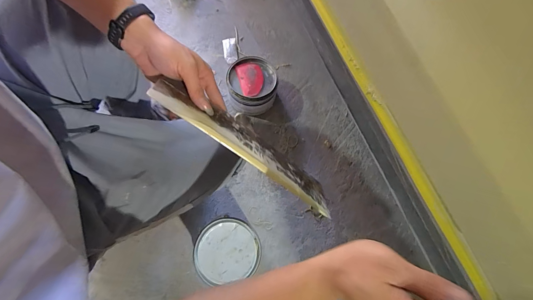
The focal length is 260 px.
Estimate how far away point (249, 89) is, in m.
0.76
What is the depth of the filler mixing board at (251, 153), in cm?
40.7
